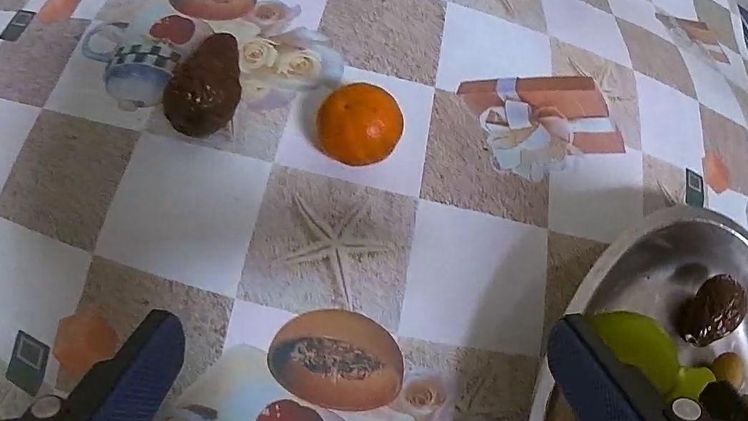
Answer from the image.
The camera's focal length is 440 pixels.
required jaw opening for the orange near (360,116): 3.6 centimeters
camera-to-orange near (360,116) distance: 17.4 centimeters
